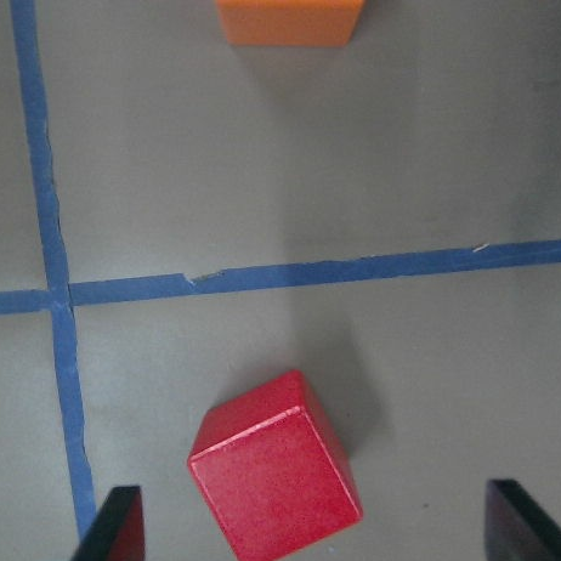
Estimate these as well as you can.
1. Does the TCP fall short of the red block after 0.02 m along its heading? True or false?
true
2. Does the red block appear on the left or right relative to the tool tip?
left
